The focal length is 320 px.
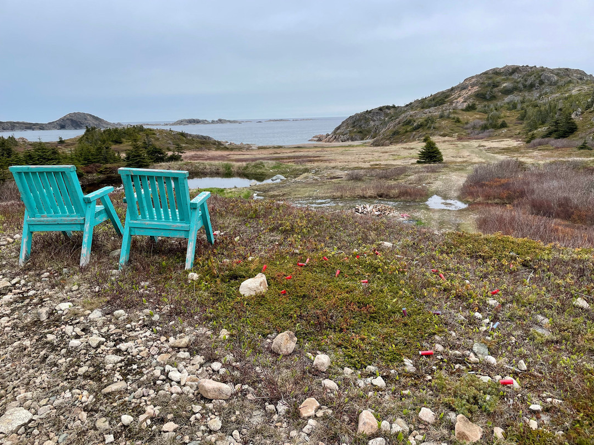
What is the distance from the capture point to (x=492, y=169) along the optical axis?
1734cm

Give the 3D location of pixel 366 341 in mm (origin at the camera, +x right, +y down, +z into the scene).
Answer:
(814, 1399, 3770)

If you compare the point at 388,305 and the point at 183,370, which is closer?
the point at 183,370

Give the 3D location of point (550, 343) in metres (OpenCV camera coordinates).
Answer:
(2.95, 1.41, 3.76)

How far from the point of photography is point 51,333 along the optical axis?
3.75 metres

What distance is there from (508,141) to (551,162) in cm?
2530

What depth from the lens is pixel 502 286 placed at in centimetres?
492

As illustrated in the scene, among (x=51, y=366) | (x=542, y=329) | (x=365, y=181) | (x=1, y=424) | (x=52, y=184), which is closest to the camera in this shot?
(x=1, y=424)

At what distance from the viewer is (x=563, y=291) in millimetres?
4828

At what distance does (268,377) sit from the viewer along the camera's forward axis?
3.18 meters

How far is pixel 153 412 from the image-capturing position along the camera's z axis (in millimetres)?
2763

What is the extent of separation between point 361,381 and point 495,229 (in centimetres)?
767

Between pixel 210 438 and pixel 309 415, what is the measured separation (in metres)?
0.83

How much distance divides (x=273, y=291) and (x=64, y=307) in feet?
9.07

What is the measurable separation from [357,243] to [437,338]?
315cm

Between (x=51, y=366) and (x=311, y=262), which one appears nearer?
(x=51, y=366)

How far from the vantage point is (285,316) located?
4207 mm

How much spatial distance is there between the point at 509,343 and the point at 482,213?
823 centimetres

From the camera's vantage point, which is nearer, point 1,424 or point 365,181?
point 1,424

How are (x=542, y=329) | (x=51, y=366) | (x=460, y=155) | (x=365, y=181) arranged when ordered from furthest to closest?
1. (x=460, y=155)
2. (x=365, y=181)
3. (x=542, y=329)
4. (x=51, y=366)

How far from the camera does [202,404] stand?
290cm

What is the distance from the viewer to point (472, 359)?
3512mm

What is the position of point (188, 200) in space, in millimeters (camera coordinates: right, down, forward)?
(-1726, -346, 5104)
